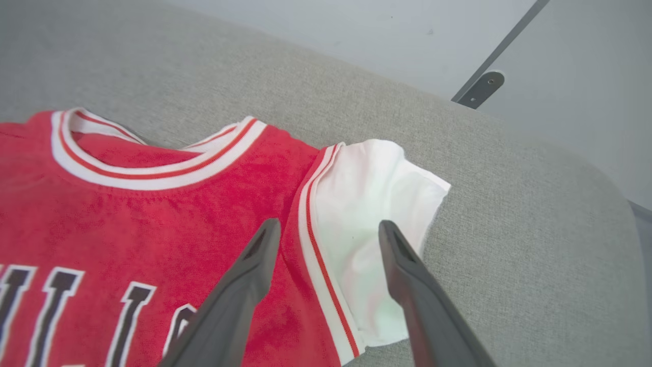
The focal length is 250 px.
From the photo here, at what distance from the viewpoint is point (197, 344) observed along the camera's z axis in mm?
58

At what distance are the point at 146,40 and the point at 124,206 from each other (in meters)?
0.201

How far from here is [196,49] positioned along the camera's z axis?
0.894 ft

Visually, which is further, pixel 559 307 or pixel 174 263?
pixel 559 307

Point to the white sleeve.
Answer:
(372, 193)

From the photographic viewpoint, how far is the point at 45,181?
17.3 centimetres

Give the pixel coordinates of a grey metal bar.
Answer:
(484,84)

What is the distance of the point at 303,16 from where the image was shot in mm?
402

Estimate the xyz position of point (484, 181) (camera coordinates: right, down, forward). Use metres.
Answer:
(0.176, -0.001, 0.270)

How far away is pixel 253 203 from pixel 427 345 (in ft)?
0.515

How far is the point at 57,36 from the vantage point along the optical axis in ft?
0.819

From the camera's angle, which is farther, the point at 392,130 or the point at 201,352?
the point at 392,130

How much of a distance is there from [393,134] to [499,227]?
0.145m

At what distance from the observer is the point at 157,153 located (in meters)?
0.207

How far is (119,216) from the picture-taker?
6.98 inches

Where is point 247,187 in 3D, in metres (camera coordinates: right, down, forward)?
(-0.059, 0.004, 0.196)

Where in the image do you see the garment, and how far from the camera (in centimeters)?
(152, 204), 18.6 centimeters

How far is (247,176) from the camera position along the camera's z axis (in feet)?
0.647

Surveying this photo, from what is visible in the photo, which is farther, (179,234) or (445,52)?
(445,52)

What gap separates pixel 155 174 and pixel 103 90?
0.116 meters
